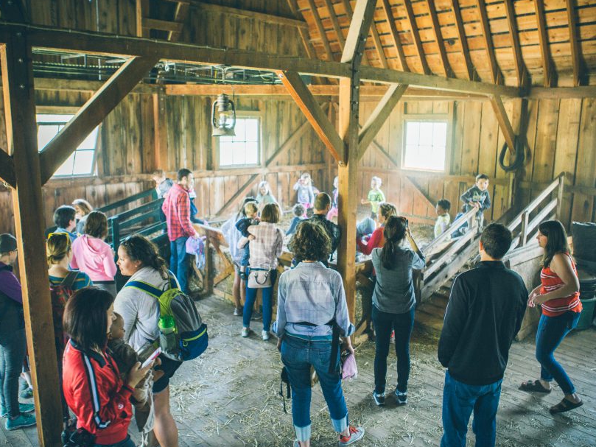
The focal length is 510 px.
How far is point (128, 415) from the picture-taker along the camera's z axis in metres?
2.59

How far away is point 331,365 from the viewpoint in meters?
3.51

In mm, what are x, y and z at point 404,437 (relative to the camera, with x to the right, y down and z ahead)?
(895, 1801, 4270)

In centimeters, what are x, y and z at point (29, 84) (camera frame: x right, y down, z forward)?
(-175, -91, 332)

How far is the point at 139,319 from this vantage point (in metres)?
3.26

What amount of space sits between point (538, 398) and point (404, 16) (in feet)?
23.1

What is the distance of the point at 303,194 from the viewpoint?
33.8ft

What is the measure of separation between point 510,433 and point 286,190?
9.12m

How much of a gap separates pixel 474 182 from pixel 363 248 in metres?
5.93

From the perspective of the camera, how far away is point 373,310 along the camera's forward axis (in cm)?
451

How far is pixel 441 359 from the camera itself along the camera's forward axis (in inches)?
127

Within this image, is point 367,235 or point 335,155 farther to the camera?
point 367,235

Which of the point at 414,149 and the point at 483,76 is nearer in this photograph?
the point at 483,76

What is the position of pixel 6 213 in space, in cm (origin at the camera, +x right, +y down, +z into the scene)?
(-487, -17, 852)

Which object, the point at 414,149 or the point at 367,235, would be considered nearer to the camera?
the point at 367,235

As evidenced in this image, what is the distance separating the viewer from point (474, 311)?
3062 mm

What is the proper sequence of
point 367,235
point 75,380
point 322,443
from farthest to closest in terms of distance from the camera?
point 367,235 → point 322,443 → point 75,380

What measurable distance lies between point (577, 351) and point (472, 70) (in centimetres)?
557

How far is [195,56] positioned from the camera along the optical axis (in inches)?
163

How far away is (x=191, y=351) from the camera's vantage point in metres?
3.24

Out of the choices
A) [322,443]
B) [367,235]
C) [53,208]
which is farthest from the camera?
[53,208]

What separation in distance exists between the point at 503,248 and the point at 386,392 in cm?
243

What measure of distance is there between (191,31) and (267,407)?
26.7 ft
